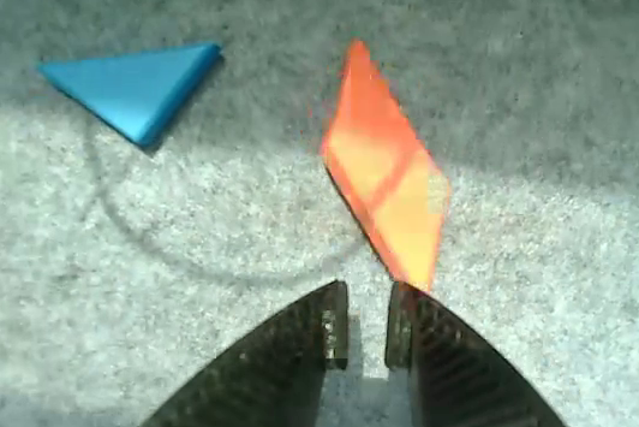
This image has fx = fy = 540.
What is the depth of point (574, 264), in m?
0.161
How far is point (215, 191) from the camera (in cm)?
15.5
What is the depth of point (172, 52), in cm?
14.6
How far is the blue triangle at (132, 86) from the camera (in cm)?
14.5
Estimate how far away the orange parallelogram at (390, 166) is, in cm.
15.8
